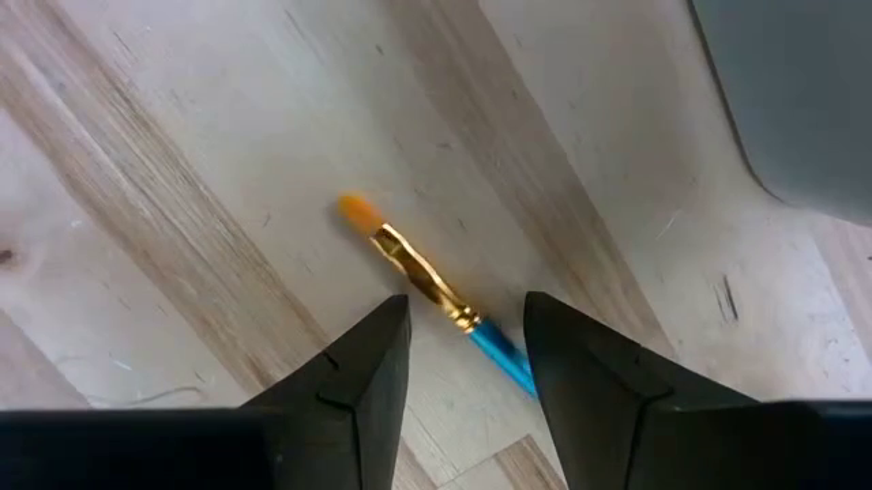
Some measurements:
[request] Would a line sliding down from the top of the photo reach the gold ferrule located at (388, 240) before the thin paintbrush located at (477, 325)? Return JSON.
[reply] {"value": "yes"}
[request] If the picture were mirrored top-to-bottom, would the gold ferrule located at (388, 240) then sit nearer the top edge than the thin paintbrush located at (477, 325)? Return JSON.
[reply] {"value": "no"}
